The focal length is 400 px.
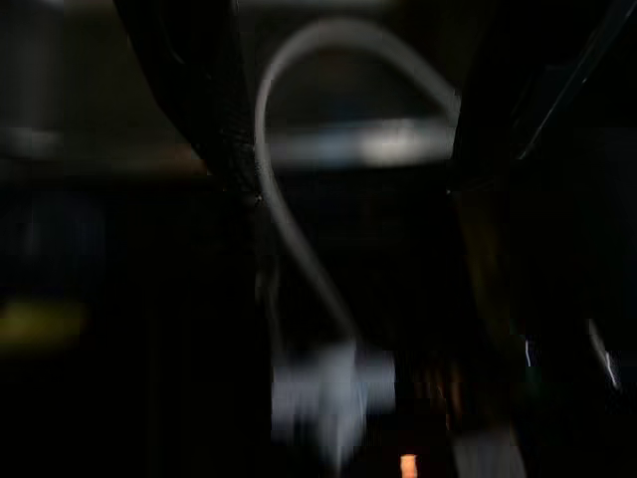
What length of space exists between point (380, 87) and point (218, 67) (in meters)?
0.421

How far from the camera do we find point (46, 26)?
40.7cm

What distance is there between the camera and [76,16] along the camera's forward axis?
16.55 inches

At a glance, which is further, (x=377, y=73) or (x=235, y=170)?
(x=377, y=73)

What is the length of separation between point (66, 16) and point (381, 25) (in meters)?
0.345

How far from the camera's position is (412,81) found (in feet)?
1.452

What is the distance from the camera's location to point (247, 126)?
86 mm

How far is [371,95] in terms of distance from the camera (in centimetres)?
45.0

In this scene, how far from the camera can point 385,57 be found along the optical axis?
45.1cm

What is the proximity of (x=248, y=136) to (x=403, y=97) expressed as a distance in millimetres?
403

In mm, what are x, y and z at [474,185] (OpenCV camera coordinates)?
(40, -15, 100)

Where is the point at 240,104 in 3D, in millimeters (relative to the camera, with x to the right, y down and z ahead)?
(-16, -29, 81)

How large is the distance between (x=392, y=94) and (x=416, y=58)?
4.7 cm

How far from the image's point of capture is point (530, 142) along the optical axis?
3.13 inches

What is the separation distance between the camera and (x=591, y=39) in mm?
62

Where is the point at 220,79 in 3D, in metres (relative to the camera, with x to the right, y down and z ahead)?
(-0.018, -0.030, 0.070)

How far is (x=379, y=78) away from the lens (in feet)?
1.483
